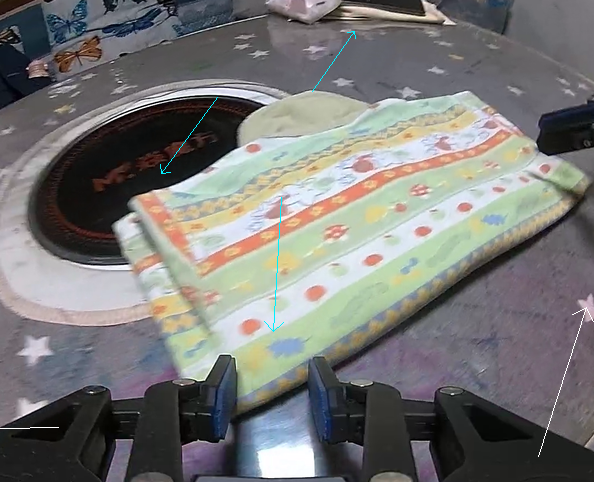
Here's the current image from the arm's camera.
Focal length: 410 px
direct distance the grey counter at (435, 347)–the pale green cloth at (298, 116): 21.8 centimetres
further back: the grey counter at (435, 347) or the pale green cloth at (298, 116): the pale green cloth
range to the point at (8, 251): 25.9 centimetres
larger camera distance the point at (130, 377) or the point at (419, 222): the point at (419, 222)
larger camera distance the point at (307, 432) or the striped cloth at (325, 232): the striped cloth at (325, 232)
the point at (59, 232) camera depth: 27.2 centimetres
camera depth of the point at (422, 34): 55.4 centimetres
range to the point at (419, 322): 20.4 centimetres
